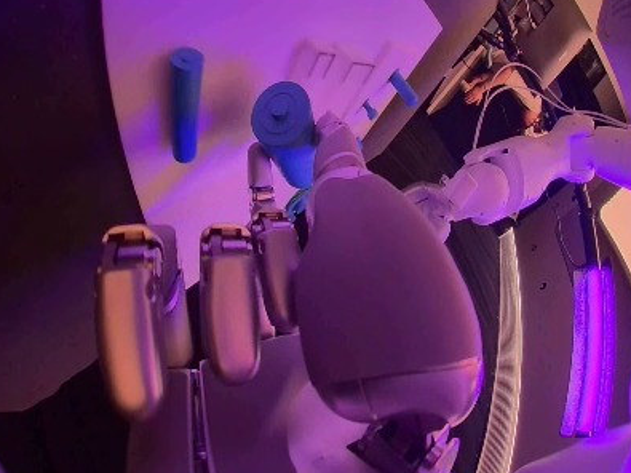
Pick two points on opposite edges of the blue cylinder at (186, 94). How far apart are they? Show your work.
True size ~ 4.7 cm
Edges: (186, 48), (186, 162)
Apparent size = 162 - 48 = 114 px
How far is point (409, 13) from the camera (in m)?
0.167
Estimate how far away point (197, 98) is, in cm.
8.2
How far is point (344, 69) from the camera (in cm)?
14.3
